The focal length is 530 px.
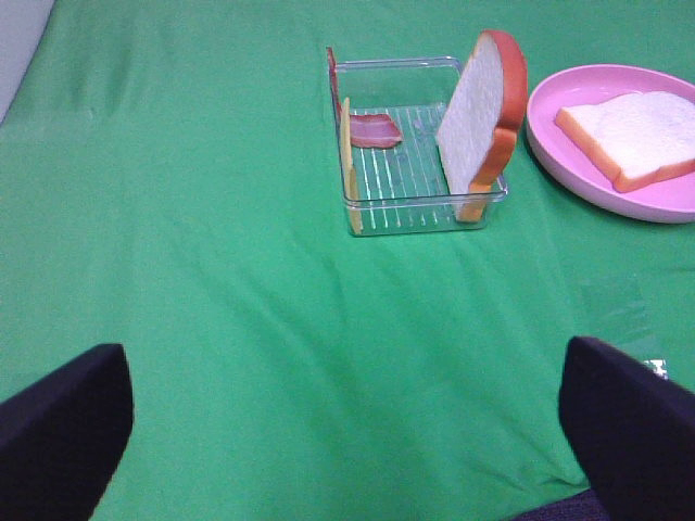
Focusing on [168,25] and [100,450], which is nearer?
[100,450]

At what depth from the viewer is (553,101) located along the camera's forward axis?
0.56 m

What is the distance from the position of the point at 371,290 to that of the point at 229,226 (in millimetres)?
138

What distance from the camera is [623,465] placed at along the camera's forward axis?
9.9 centimetres

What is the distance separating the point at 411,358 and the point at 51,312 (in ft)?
0.89

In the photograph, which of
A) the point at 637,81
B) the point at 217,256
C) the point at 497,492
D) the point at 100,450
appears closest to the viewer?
the point at 100,450

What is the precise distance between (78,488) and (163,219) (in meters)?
0.39

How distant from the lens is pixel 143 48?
63.0cm

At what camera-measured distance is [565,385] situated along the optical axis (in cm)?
12.0

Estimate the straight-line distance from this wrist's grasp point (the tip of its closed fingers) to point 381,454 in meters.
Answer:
0.25

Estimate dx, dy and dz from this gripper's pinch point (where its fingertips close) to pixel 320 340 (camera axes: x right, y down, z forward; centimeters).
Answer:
(-1.8, 4.5, 27.6)

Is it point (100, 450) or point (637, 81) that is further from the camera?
point (637, 81)

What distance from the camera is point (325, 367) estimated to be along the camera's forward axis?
0.38 metres

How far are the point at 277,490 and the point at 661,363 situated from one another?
284mm

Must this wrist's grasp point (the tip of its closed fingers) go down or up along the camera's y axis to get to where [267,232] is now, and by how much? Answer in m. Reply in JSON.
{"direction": "up", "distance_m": 0.035}

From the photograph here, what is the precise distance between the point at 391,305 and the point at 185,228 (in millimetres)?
189

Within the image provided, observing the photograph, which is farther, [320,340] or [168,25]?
[168,25]

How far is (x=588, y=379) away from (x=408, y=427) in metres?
0.27

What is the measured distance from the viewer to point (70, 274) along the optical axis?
430mm

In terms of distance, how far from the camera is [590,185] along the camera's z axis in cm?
46.4

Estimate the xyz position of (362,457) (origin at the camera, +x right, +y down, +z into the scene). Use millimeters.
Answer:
(11, 142, 346)

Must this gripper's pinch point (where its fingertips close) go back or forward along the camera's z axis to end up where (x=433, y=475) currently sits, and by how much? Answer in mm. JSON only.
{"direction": "forward", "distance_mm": 220}

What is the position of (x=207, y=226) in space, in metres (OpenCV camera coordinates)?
(-0.119, -0.009, 0.464)

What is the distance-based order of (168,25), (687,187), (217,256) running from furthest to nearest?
(168,25) → (687,187) → (217,256)

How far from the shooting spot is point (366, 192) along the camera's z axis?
49.1 cm

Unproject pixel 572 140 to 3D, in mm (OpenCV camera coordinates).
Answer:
(222, -94, 528)

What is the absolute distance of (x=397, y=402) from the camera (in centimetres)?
36.9
